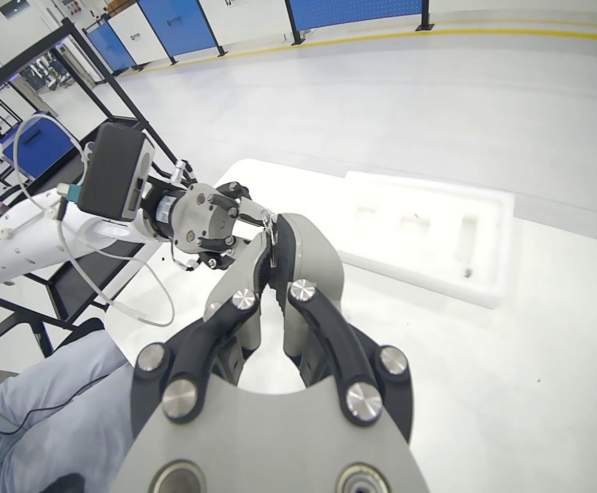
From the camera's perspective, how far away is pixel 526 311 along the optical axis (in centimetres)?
37.6

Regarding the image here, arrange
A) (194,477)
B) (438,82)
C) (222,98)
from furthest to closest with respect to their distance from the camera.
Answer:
(222,98)
(438,82)
(194,477)

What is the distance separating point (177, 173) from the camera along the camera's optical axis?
11.41 inches

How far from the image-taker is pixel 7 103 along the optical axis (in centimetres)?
314.1

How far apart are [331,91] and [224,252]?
2.25 metres

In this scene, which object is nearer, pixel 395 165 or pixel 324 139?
pixel 395 165

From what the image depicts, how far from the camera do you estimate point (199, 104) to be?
268.6 centimetres

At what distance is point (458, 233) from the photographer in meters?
0.43

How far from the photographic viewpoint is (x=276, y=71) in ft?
8.41

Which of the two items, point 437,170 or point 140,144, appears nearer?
point 140,144

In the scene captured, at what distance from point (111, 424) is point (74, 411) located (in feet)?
0.33

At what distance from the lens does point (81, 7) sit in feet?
12.32

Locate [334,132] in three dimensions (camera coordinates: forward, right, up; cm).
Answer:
(170.8, 23.9, 80.8)

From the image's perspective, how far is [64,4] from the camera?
12.118 feet

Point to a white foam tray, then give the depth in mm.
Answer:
(421, 185), 491 mm

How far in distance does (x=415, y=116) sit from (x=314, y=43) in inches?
80.36

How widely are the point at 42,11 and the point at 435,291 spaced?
7.72 metres

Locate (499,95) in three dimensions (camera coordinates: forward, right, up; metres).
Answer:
(1.473, 1.268, 0.938)
